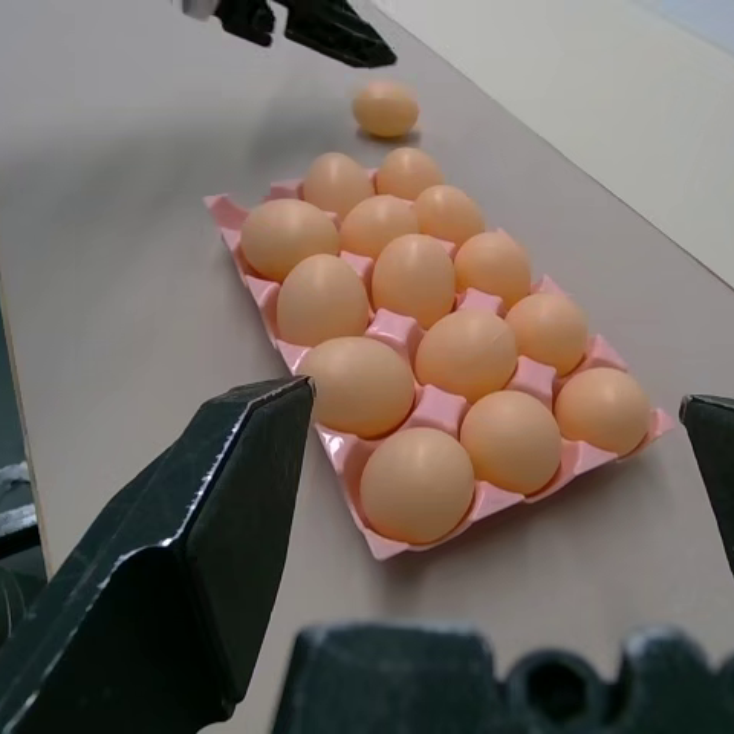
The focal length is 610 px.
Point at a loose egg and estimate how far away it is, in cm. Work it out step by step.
Location: (384, 109)
Edges: (352, 111), (418, 111)
Size in the image = 418 - 352 = 66 px
Real size: about 4.9 cm
Distance = focal length * real size / size in the image = 610 * 4.9 / 66 = 45.3 cm
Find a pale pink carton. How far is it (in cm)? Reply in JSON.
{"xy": [227, 208], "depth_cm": 32.3}
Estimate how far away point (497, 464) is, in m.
0.223
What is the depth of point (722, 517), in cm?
9.1
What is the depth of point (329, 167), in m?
0.335
